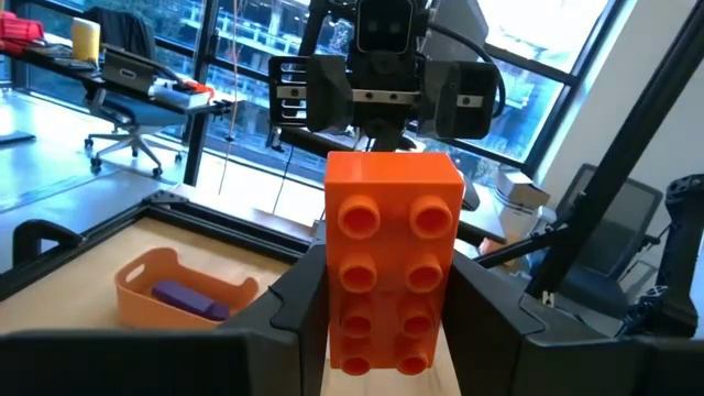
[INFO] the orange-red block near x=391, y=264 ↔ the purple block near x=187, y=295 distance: 446 mm
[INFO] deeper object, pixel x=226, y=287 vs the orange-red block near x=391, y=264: Pixel x=226, y=287
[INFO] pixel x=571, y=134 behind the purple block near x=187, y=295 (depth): 2524 mm
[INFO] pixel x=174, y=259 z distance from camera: 490 mm
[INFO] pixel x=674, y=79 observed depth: 507 mm
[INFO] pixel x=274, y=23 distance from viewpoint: 3131 mm
